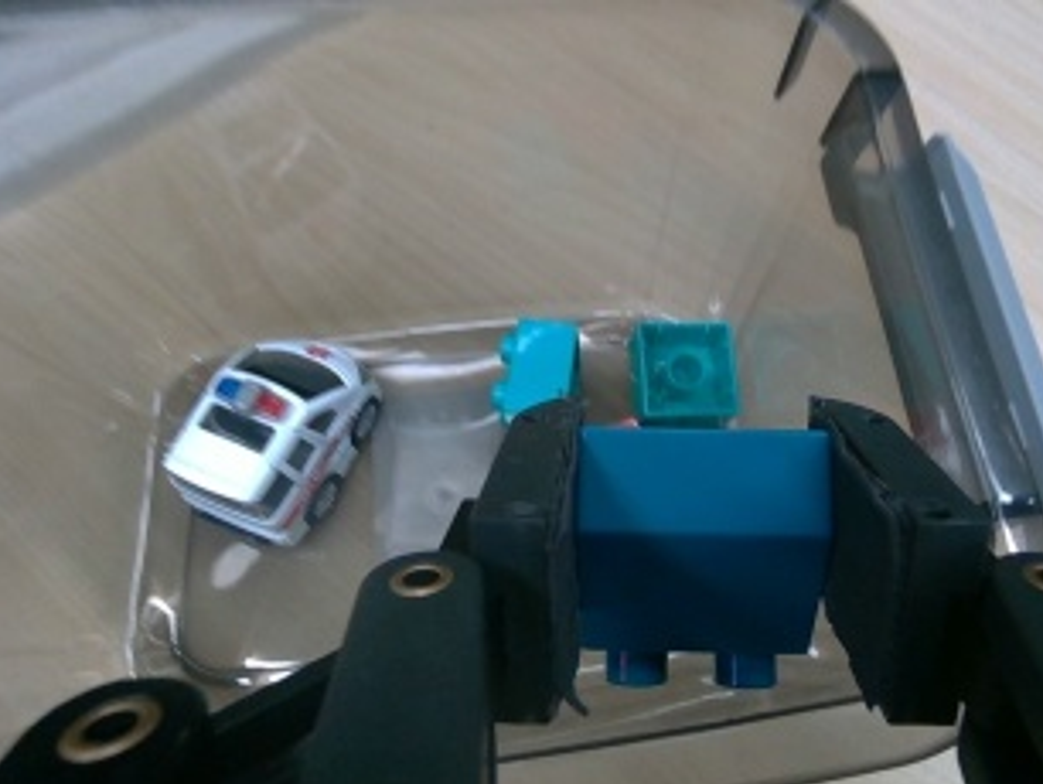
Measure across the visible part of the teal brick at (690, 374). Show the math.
Actual span ≈ 3.4 cm
Endpoints: (632, 374), (734, 374)
Apparent span = 734 - 632 = 102 px
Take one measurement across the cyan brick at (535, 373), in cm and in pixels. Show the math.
Actual span ≈ 2.2 cm
Endpoints: (506, 373), (577, 373)
Apparent span = 577 - 506 = 71 px
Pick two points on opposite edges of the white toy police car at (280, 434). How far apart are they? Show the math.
Actual span ≈ 4.8 cm
Endpoints: (204, 396), (350, 470)
Apparent span = √((350 - 204)² + (470 - 396)²) = 164 px
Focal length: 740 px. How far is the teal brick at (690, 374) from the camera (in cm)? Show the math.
Distance = focal length · actual span / apparent span = 740 · 3.4 / 102 = 24.7 cm
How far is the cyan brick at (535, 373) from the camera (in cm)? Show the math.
Distance = focal length · actual span / apparent span = 740 · 2.2 / 71 = 22.9 cm
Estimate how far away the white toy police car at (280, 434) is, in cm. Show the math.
Distance = focal length · actual span / apparent span = 740 · 4.8 / 164 = 21.7 cm
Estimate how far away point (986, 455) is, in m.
0.126
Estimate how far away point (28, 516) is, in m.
0.241
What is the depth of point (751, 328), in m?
0.239
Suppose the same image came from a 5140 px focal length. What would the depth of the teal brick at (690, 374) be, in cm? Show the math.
Distance = focal length · actual span / apparent span = 5140 · 3.4 / 102 = 171.3 cm
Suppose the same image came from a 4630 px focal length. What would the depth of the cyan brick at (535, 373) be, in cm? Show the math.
Distance = focal length · actual span / apparent span = 4630 · 2.2 / 71 = 143.5 cm
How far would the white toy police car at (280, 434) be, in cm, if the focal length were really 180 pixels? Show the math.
Distance = focal length · actual span / apparent span = 180 · 4.8 / 164 = 5.3 cm
